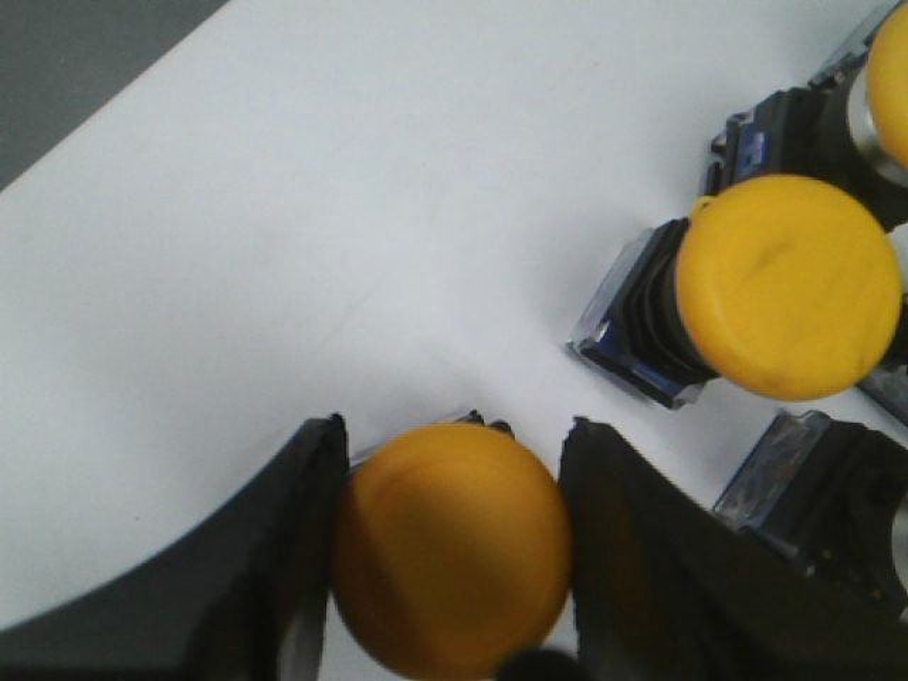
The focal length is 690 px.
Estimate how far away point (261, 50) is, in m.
0.189
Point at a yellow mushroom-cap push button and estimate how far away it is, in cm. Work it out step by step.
Pixel: (451, 566)
Edges: (334, 551), (569, 551)
Size in pixels = 569 - 334 = 235 px
Actual size ≈ 3.7 cm
Distance = focal length · actual size / size in pixels = 690 · 3.7 / 235 = 10.9 cm
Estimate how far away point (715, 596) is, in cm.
7.0
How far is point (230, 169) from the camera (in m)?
0.184
